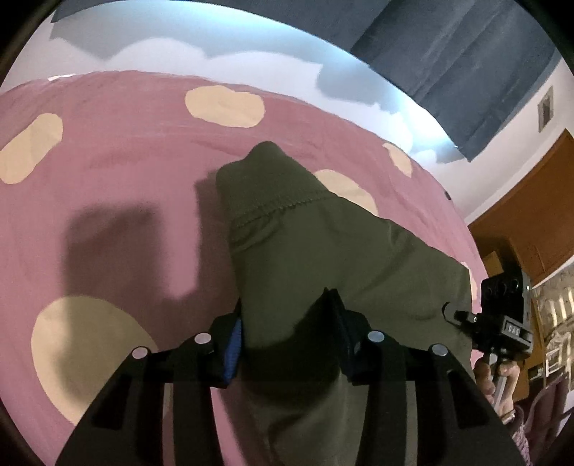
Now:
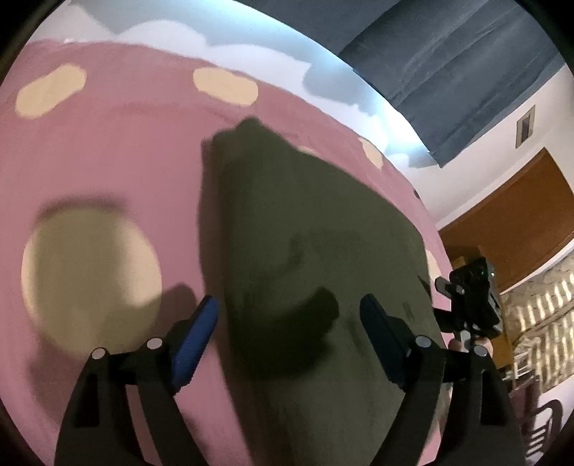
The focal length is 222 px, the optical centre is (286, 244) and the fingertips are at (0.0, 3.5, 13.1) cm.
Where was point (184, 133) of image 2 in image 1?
[180, 175]
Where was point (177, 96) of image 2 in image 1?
[168, 129]
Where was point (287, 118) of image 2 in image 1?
[300, 134]
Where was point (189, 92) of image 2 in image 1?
[182, 121]
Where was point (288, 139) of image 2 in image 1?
[303, 164]
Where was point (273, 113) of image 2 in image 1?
[283, 131]
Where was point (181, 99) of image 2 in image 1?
[173, 132]
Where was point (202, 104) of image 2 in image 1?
[198, 135]
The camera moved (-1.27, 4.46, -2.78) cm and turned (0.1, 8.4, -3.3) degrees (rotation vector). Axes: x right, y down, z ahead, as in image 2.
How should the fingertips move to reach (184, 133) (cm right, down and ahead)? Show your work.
In image 1: (180, 175)
Lens distortion: too large to triangulate
Estimated depth ≈ 16.1 cm
Right of the camera ≈ -8.9 cm
Down from the camera ≈ -9.6 cm
From the fingertips = (right, down, depth) - fingertips = (-8.9, -9.6, 16.1) - (0.0, 3.5, 13.1) = (-8.9, -13.1, 3.0) cm
Between the fingers? no
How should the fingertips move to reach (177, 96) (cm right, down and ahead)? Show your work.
In image 1: (168, 129)
Lens distortion: too large to triangulate
Estimated depth ≈ 17.6 cm
Right of the camera ≈ -11.6 cm
Down from the camera ≈ -15.8 cm
From the fingertips = (right, down, depth) - fingertips = (-11.6, -15.8, 17.6) - (0.0, 3.5, 13.1) = (-11.6, -19.3, 4.5) cm
Between the fingers? no
